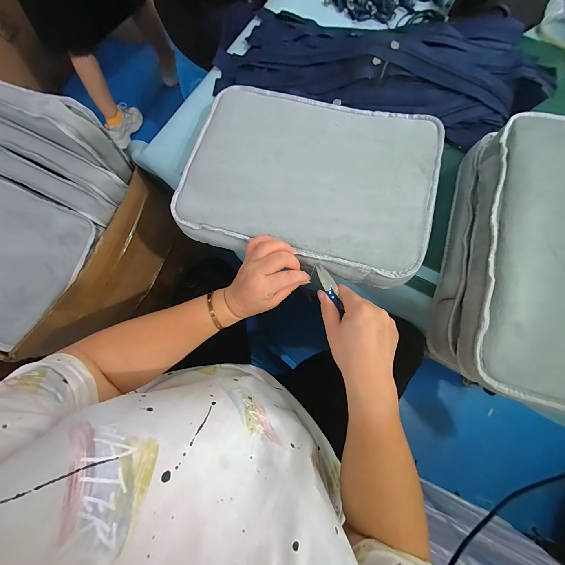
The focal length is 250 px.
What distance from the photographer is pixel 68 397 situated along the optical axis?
0.239m

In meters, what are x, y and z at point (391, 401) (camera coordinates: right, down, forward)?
(0.118, 0.130, 0.273)

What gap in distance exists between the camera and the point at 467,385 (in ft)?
3.244

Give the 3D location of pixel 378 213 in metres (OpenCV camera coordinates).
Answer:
(0.133, -0.095, 0.347)

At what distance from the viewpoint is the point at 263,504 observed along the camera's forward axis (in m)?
0.215

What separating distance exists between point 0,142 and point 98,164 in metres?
0.209

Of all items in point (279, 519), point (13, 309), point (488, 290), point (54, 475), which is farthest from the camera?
point (13, 309)

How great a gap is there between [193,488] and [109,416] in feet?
0.287

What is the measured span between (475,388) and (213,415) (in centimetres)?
113.2

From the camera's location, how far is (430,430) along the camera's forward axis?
101.2 cm

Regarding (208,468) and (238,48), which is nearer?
(208,468)

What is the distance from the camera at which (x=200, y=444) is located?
8.37 inches

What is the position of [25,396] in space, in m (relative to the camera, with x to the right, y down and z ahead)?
(-0.223, 0.099, 0.218)

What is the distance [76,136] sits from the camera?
0.394 meters

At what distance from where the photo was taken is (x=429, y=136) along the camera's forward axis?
0.364 metres

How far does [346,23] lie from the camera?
0.515 metres

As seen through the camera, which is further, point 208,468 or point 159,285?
point 159,285

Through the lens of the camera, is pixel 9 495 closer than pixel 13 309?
Yes

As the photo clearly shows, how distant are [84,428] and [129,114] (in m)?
1.602

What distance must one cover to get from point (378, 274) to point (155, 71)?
1.598m

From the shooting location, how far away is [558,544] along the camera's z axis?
34.47 inches

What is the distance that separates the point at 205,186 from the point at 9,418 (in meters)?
0.311

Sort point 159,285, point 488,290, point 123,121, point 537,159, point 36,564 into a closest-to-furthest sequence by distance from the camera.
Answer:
point 36,564 < point 488,290 < point 537,159 < point 159,285 < point 123,121
